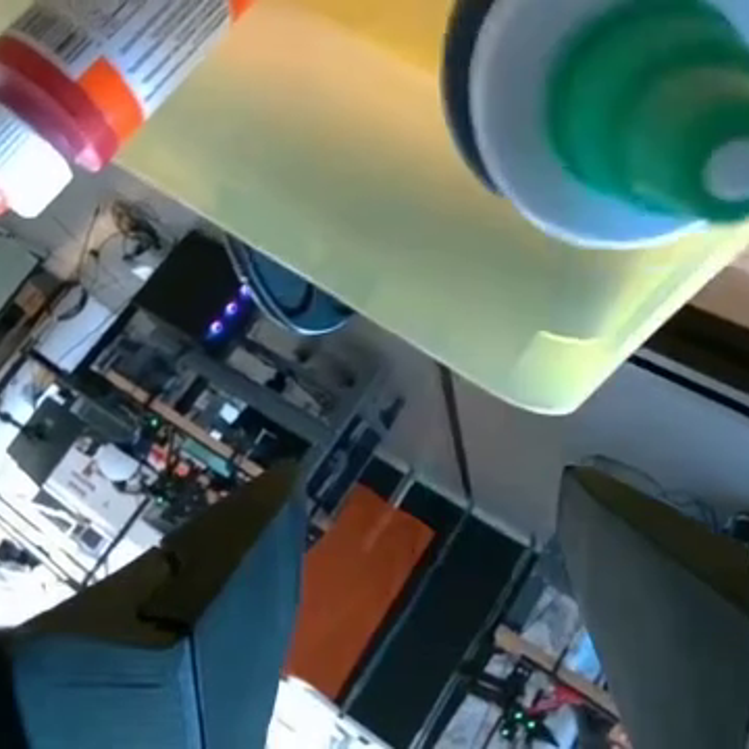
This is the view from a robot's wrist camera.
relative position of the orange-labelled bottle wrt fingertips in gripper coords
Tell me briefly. Roughly 6.7cm to the left, 6.9cm up and 4.7cm forward.
